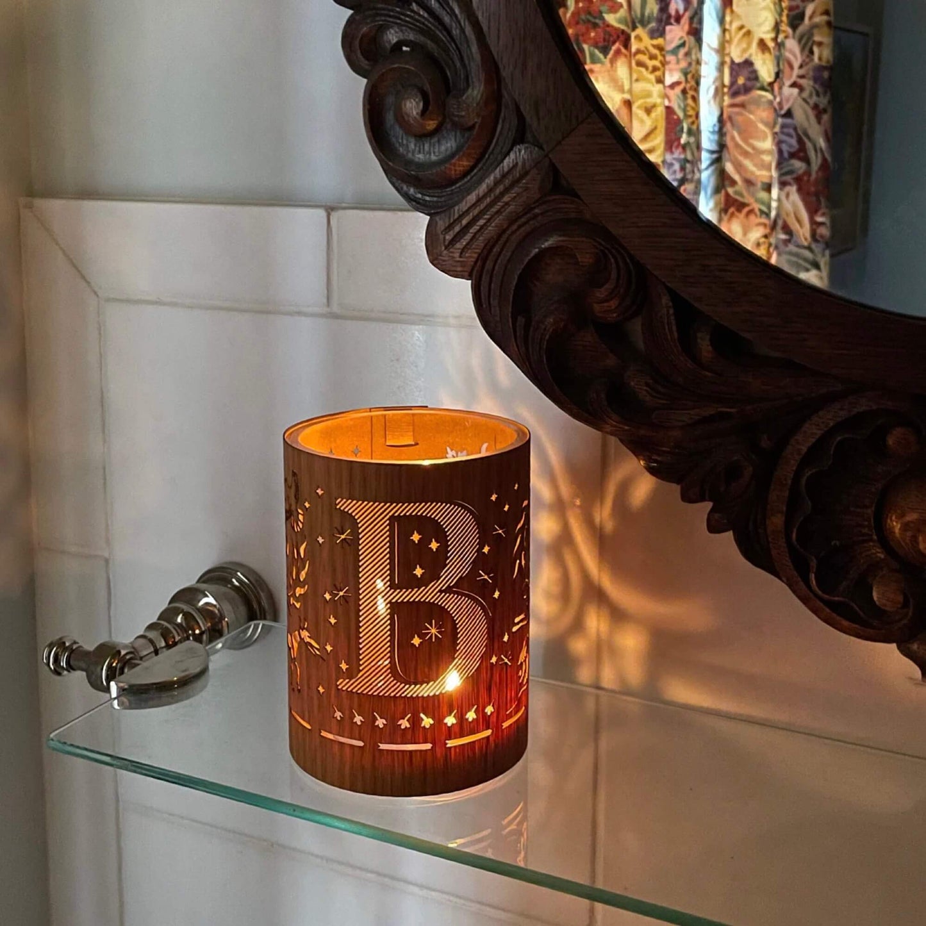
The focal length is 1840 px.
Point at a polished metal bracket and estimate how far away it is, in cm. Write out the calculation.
Pixel: (173, 639)
Opposite edges: (54, 674), (270, 591)
Size in pixels = √((270 - 54)² + (674 - 591)²) = 231 px
True size ≈ 7.9 cm
Depth = focal length × true size / size in pixels = 1840 × 7.9 / 231 = 62.9 cm
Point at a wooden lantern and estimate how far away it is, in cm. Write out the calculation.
Pixel: (408, 597)
Opposite edges: (408, 408), (408, 794)
Size in pixels = 794 - 408 = 386 px
True size ≈ 11.2 cm
Depth = focal length × true size / size in pixels = 1840 × 11.2 / 386 = 53.4 cm
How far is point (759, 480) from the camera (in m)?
0.541
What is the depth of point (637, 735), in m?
0.595
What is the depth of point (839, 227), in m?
0.523
